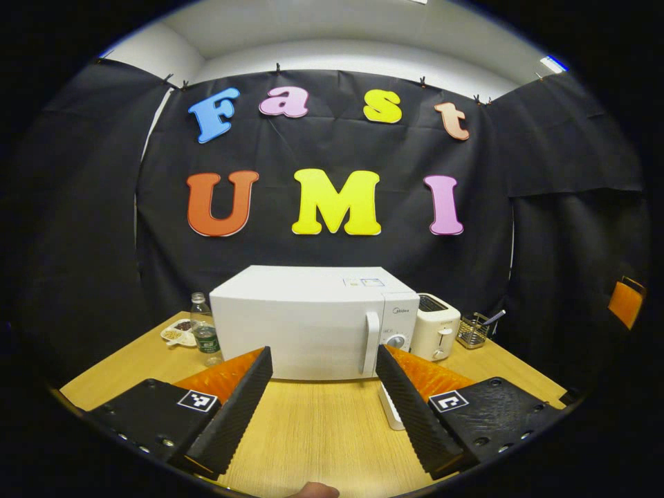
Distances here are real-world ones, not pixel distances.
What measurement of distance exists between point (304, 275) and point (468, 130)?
45.16 inches

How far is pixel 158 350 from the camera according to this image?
40.8 cm

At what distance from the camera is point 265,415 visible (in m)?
0.282

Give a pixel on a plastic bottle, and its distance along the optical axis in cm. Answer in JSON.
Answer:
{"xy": [205, 339], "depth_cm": 38.2}

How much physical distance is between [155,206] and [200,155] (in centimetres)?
29.9

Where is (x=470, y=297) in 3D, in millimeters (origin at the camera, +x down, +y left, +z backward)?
(247, -630, -840)

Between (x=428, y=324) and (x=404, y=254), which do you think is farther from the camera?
(x=404, y=254)

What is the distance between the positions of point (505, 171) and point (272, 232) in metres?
1.179

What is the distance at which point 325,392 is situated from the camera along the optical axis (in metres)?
0.369

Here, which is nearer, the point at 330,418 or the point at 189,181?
the point at 330,418

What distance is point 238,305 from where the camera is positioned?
0.347 metres

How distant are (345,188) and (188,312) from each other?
854 mm

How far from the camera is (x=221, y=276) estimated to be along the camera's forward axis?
2.483 feet

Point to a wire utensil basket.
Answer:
(475, 330)

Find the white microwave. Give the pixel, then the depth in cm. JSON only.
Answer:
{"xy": [303, 326], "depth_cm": 36.2}

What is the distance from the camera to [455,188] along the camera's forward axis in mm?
819

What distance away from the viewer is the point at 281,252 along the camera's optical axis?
2.635 ft

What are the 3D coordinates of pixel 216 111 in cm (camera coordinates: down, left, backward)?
(-72.9, 53.2, -72.7)

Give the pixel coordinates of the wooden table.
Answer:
[319,429]

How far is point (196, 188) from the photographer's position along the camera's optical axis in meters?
0.728

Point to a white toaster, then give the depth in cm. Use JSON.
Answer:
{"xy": [435, 327], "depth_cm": 43.9}

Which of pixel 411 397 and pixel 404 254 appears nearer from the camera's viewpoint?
pixel 411 397
